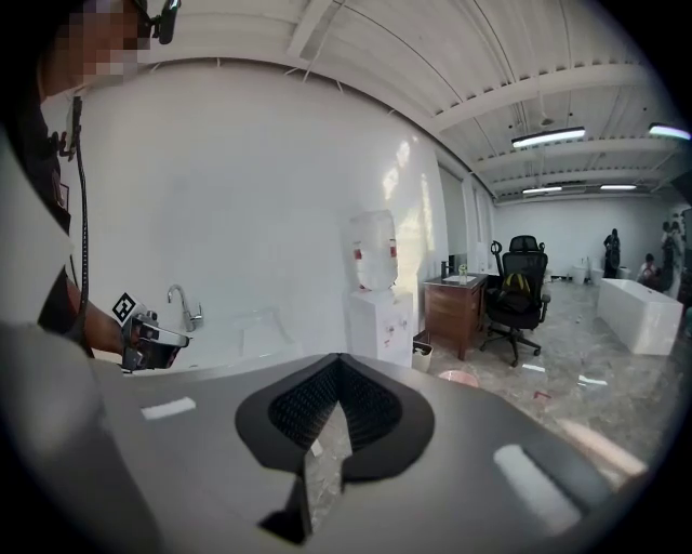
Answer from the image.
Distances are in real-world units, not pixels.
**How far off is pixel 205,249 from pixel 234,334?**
Close to 0.50 m.

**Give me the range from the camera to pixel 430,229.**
About 1.85 m from the camera.

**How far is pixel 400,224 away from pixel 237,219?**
approx 1.40 m

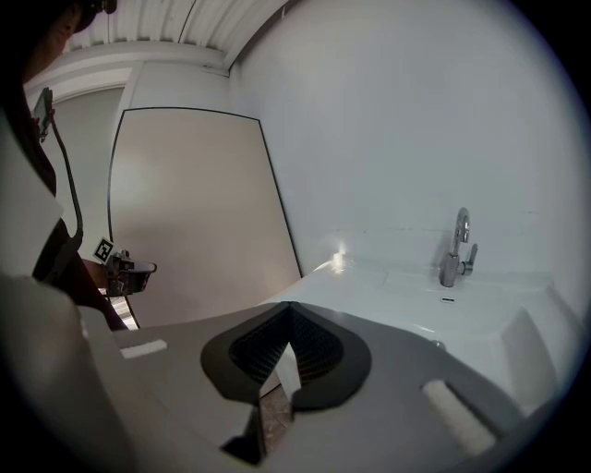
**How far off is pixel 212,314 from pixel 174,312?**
Close to 0.17 m.

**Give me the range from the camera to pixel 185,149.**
About 0.55 m from the camera.

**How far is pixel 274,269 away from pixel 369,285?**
approx 0.51 m

